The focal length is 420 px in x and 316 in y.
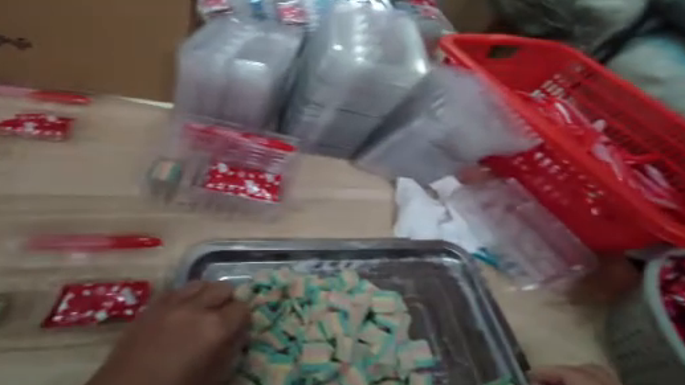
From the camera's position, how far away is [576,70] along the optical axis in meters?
0.758

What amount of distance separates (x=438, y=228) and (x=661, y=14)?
635 millimetres

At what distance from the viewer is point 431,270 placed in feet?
1.656

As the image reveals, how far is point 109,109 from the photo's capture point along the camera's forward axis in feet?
1.604

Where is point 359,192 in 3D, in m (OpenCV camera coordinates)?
(0.021, -0.002, 0.553)

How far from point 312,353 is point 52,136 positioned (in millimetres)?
380

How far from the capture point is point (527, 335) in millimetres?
482

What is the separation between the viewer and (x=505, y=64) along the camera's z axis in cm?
68.8

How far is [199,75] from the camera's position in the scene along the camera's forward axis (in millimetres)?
403

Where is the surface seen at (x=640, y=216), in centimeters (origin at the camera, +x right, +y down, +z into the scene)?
(28.6, 2.5, 44.6)

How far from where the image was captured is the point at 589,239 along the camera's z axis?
547mm

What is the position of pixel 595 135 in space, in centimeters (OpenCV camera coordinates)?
(39.8, -12.0, 67.6)

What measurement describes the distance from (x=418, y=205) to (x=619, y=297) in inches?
9.95

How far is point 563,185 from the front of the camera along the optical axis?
1.788 feet

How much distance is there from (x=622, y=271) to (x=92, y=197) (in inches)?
24.20

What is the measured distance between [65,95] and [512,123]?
55.8 centimetres

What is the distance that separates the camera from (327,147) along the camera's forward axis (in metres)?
0.544
